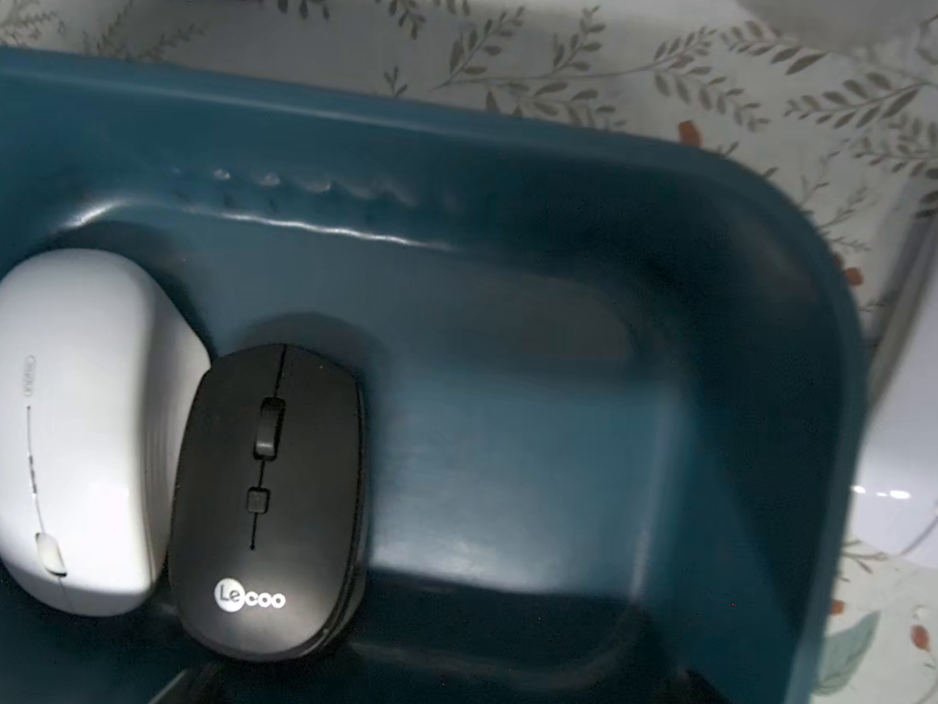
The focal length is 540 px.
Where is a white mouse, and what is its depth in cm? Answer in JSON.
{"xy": [90, 360], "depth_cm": 15.5}
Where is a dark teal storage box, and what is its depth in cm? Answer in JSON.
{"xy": [580, 303], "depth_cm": 17.4}
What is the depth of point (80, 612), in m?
0.17
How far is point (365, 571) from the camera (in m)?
0.17
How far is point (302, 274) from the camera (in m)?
0.18
